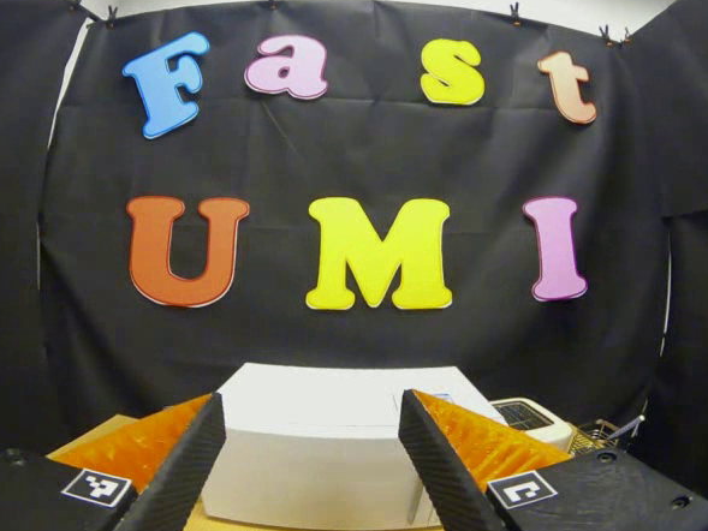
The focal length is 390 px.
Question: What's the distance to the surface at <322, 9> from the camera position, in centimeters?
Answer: 87.5 cm

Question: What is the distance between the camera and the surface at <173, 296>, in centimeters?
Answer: 79.8 cm

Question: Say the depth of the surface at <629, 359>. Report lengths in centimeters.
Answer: 83.2 cm

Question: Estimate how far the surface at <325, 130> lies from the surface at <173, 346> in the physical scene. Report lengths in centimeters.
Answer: 68.7 cm

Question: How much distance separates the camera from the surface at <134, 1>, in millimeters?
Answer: 893 mm

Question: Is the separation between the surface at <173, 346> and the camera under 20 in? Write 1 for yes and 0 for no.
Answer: 0

